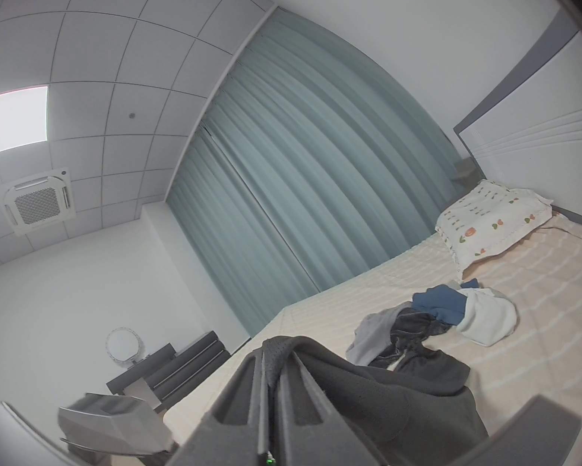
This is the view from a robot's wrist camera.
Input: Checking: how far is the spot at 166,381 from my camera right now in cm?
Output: ~166 centimetres
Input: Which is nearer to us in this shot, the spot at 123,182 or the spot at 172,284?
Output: the spot at 123,182
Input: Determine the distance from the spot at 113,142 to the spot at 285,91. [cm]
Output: ~193 centimetres
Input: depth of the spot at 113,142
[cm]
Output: ~151 centimetres
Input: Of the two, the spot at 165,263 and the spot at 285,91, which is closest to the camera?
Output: the spot at 285,91
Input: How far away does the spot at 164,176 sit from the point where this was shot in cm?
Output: ~258 centimetres
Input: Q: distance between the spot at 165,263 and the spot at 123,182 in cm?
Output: ~143 centimetres
